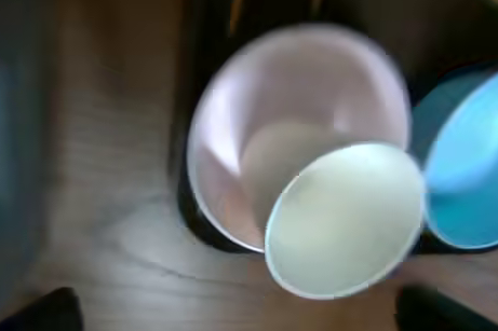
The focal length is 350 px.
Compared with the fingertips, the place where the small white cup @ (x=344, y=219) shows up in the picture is higher.
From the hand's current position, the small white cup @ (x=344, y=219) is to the right.
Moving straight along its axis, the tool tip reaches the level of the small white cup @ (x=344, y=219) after 2.0 in.
